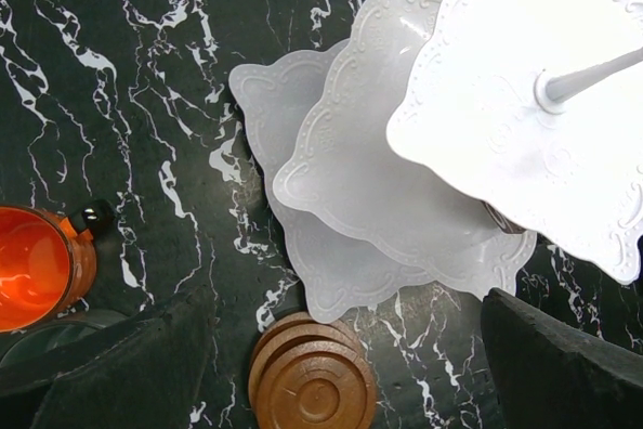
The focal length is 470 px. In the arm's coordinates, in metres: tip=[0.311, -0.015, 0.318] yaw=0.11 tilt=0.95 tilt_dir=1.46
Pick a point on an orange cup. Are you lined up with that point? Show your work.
Orange cup: at (9, 270)
Where the gripper would land if lowered vertically: (255, 266)
Offset right in the image ≈ -0.197 m
Offset up in the image ≈ 0.000 m
Image right, in the arm's axes = (cos(yaw), sin(yaw)) = (cos(0.11), sin(0.11)) = (0.994, 0.110)
Image up, in the arm's axes = (-sin(yaw), cos(yaw)) = (-0.110, 0.994)
Move = offset right × image right + offset up × image up = -0.197 × (0.994, 0.110) + 0.000 × (-0.110, 0.994) = (-0.196, -0.022) m
Target = tip + move = (0.311, -0.015) + (-0.196, -0.022) = (0.115, -0.037) m
Length of the move = √((-0.196)² + (-0.022)²) = 0.197 m
Lined up (within 0.02 m)? 0.197 ≥ 0.02, so no
